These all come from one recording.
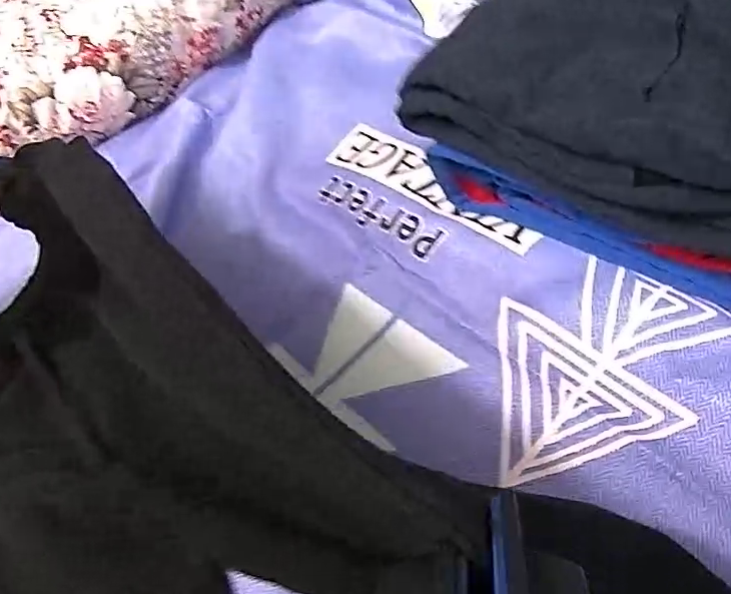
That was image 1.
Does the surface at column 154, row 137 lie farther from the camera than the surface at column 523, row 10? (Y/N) Y
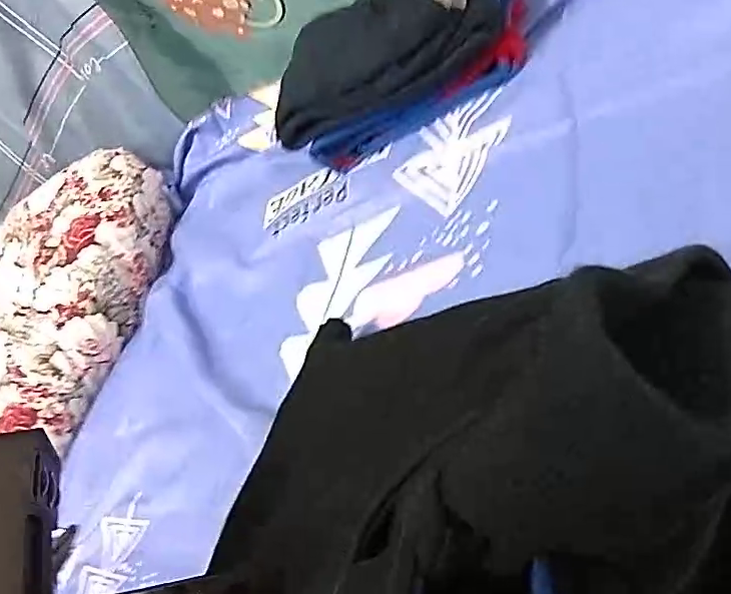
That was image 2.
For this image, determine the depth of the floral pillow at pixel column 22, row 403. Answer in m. 0.661
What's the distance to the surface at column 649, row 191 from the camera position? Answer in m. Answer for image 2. 0.314
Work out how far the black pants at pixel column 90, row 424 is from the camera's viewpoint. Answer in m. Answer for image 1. 0.325
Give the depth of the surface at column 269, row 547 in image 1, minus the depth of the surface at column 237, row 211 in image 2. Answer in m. -0.453
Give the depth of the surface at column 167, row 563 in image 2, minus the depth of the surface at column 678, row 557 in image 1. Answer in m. 0.220
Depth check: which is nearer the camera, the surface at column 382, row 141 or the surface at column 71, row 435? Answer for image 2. surface at column 382, row 141
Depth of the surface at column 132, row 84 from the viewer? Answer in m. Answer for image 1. 0.563
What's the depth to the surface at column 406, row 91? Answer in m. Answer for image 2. 0.489
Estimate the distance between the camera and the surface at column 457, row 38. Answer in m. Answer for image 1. 0.296
